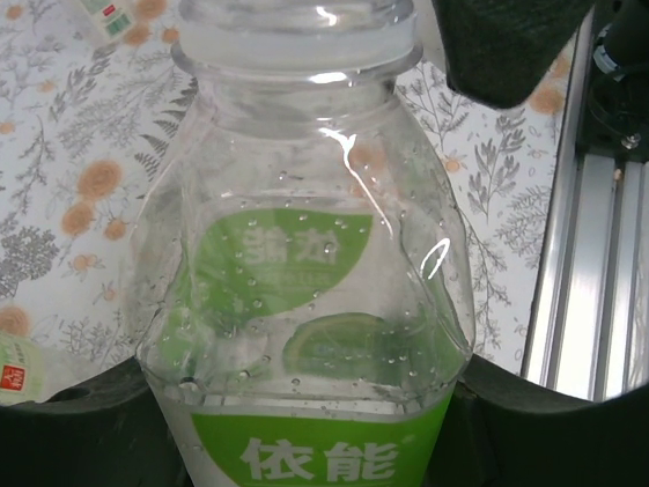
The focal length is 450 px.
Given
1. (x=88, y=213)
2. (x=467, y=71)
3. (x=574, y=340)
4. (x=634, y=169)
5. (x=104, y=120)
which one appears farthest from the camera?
(x=104, y=120)

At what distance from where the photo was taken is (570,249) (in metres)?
0.337

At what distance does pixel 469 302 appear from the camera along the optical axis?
1.081 ft

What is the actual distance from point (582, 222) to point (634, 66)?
0.460ft

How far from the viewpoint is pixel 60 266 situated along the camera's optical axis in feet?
1.201

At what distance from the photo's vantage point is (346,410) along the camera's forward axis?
77 millimetres

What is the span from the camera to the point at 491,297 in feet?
1.073

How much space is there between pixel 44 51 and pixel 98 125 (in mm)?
133

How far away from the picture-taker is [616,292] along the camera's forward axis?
1.056 feet

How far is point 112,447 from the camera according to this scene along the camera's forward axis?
6.0 centimetres

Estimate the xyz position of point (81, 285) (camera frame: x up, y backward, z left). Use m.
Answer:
(-0.034, -0.358, 0.197)

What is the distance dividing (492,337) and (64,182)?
0.381m

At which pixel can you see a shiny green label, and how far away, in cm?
[318, 466], 8.1 cm

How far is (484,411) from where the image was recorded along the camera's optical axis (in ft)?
0.221

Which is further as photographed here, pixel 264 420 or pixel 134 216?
pixel 134 216

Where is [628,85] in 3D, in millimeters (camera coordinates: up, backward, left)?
(130, -381, -250)

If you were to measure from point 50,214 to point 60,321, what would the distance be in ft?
0.333

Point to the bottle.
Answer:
(312, 322)

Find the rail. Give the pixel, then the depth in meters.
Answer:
(596,310), 0.318 meters

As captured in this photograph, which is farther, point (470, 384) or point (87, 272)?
point (87, 272)
